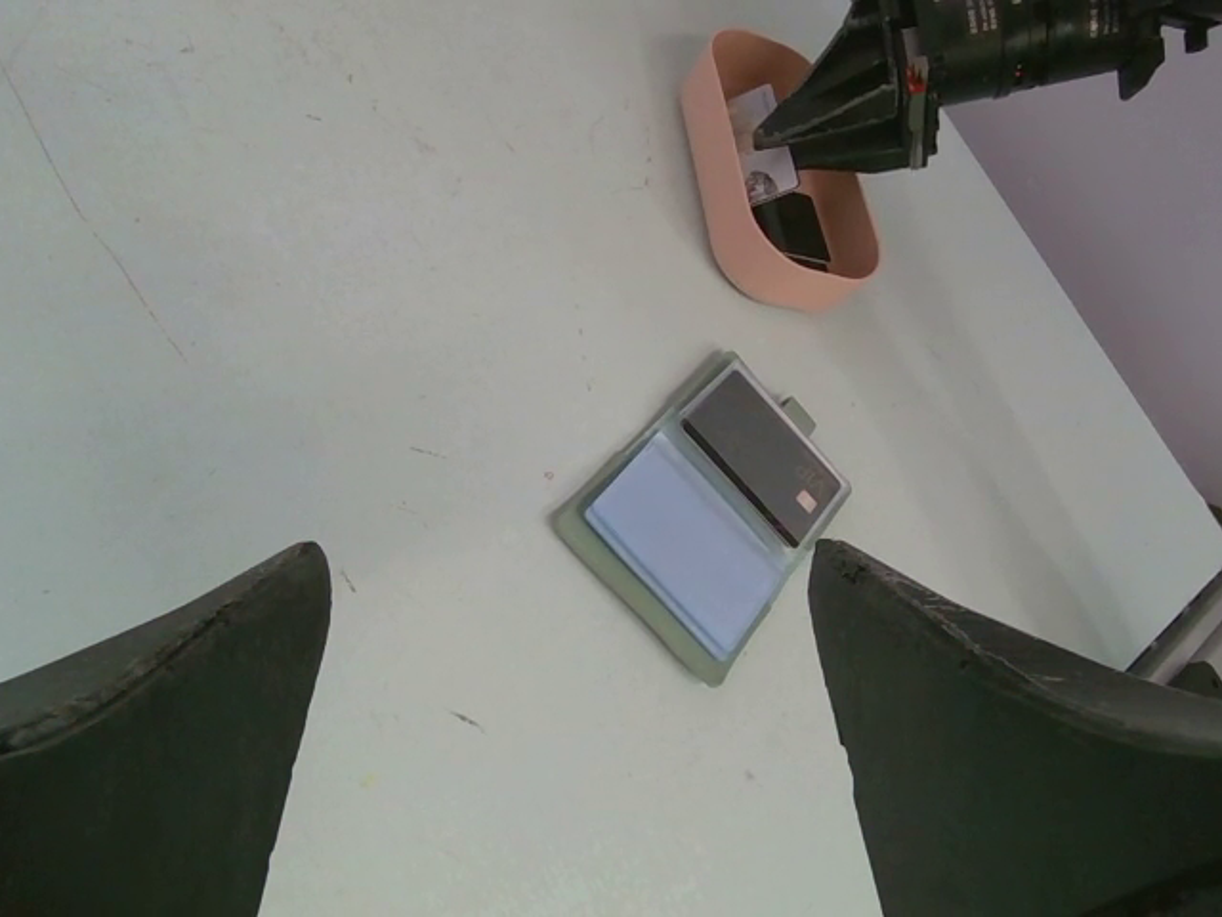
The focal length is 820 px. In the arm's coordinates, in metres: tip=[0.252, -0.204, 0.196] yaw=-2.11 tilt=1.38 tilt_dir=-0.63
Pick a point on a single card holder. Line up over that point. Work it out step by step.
Single card holder: pixel (644, 595)
Going straight down, the gripper lands at: (354, 723)
Offset right in the picture: about 0.121 m
Offset up in the picture: about 0.063 m
Picture right, in the arm's axes = (cos(yaw), sin(yaw)) = (cos(-2.11), sin(-2.11)) = (-0.513, -0.858)
Picture up, in the arm's axes = (-sin(yaw), cos(yaw)) = (0.858, -0.513)
Move = offset right * picture right + offset up * picture up = 0.121 * (-0.513, -0.858) + 0.063 * (0.858, -0.513) = (-0.008, -0.136) m
Goal = tip + move = (0.252, -0.204) + (-0.008, -0.136) = (0.244, -0.340) m
Length of the move = sqrt((-0.008)^2 + (-0.136)^2) = 0.136 m
Lined up before the move (within 0.02 m)? 0.136 >= 0.02, so no
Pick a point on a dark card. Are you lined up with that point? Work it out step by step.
Dark card: pixel (762, 461)
Going straight down, the gripper lands at: (354, 723)
Offset right in the picture: about 0.188 m
Offset up in the picture: about 0.141 m
Picture right, in the arm's axes = (cos(yaw), sin(yaw)) = (cos(-2.11), sin(-2.11)) = (-0.513, -0.858)
Picture up, in the arm's axes = (-sin(yaw), cos(yaw)) = (0.858, -0.513)
Move = offset right * picture right + offset up * picture up = 0.188 * (-0.513, -0.858) + 0.141 * (0.858, -0.513) = (0.025, -0.234) m
Goal = tip + move = (0.252, -0.204) + (0.025, -0.234) = (0.277, -0.438) m
Length of the move = sqrt(0.025^2 + (-0.234)^2) = 0.235 m
Lined up (within 0.02 m)? 0.235 >= 0.02, so no
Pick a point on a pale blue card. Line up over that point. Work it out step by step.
Pale blue card: pixel (694, 545)
Going straight down, the gripper lands at: (354, 723)
Offset right in the picture: about 0.147 m
Offset up in the picture: about 0.090 m
Picture right, in the arm's axes = (cos(yaw), sin(yaw)) = (cos(-2.11), sin(-2.11)) = (-0.513, -0.858)
Picture up, in the arm's axes = (-sin(yaw), cos(yaw)) = (0.858, -0.513)
Move = offset right * picture right + offset up * picture up = 0.147 * (-0.513, -0.858) + 0.090 * (0.858, -0.513) = (0.002, -0.172) m
Goal = tip + move = (0.252, -0.204) + (0.002, -0.172) = (0.254, -0.376) m
Length of the move = sqrt(0.002^2 + (-0.172)^2) = 0.172 m
Lined up before the move (within 0.02 m)? 0.172 >= 0.02, so no
